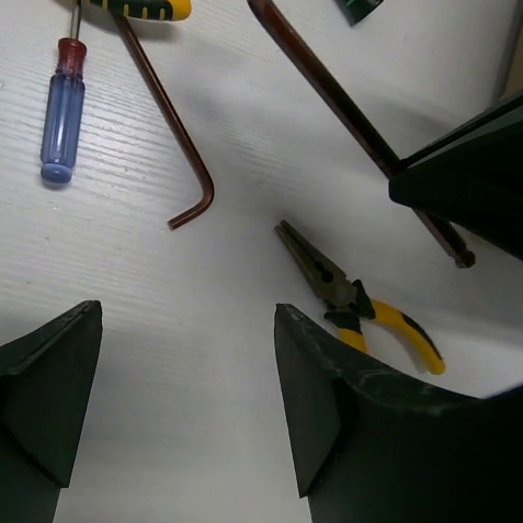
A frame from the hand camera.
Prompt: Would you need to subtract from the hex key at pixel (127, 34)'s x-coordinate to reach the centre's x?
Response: no

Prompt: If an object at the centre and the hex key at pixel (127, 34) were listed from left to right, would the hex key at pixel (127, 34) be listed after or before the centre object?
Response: before

